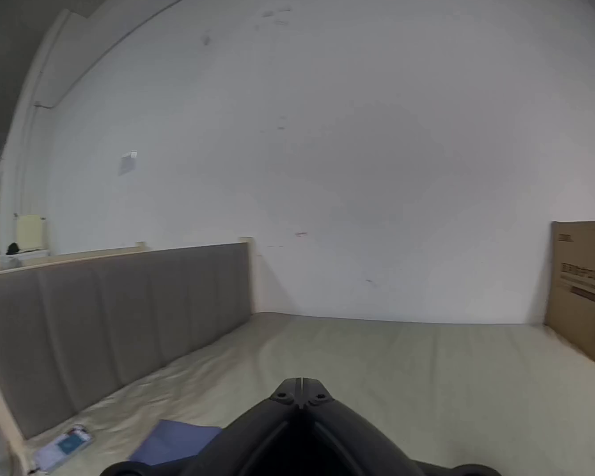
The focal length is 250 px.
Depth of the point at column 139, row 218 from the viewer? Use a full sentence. In camera coordinates, the point at column 139, row 218 has a depth of 154.4 cm.
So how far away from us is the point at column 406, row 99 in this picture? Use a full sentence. The range from the camera to the point at column 406, row 99 is 103.0 cm.
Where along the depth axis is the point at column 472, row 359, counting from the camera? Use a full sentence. The estimated depth of the point at column 472, row 359 from the camera is 59.9 cm.
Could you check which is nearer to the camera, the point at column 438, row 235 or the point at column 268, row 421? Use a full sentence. Of the two, the point at column 438, row 235 and the point at column 268, row 421, the one nearest the camera is the point at column 268, row 421.
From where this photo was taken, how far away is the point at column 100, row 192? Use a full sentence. The distance between the lens and the point at column 100, row 192 is 169.8 cm.
